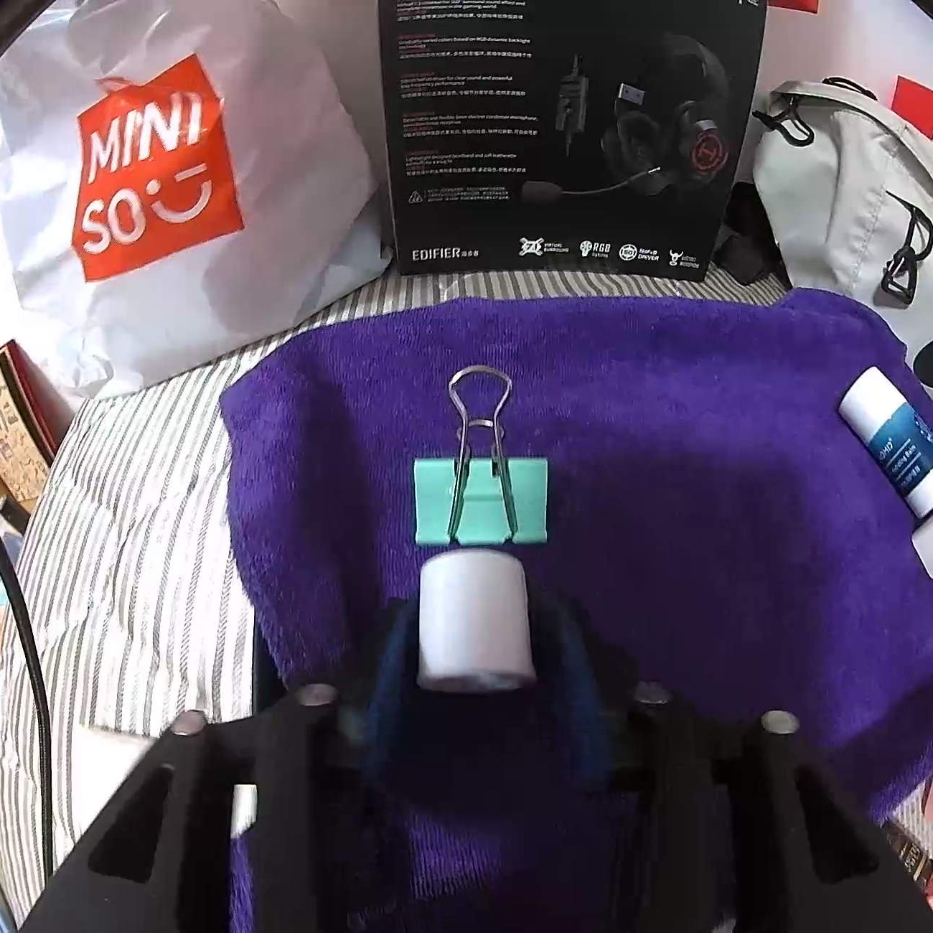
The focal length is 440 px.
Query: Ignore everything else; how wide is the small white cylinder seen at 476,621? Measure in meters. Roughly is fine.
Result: Close to 0.03m.
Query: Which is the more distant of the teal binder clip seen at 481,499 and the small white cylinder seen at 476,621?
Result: My answer is the teal binder clip.
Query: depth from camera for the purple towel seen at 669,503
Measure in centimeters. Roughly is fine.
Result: I'd say 15cm.
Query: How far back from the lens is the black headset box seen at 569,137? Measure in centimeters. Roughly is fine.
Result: Close to 17cm.
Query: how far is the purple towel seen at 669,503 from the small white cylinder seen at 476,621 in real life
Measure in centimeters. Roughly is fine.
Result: approx 9cm
